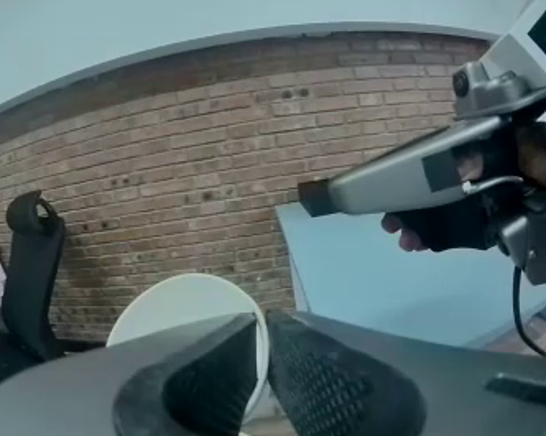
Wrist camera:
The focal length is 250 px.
(1) Estimate the real-world distance between the point at (278, 199) and the point at (111, 18). In centimetres, please.
Solution: I'd say 97.2 centimetres.
(2) What's the camera's distance to the point at (76, 301), in centimetres?
Solution: The depth is 111.9 centimetres.
(3) I'd like the distance from the camera to the point at (111, 18). In centimetres, please.
Solution: The depth is 63.0 centimetres.
(4) Judge whether the point at (306, 236) lies more than 50 centimetres away from the camera. Reply YES or NO.
Solution: YES.
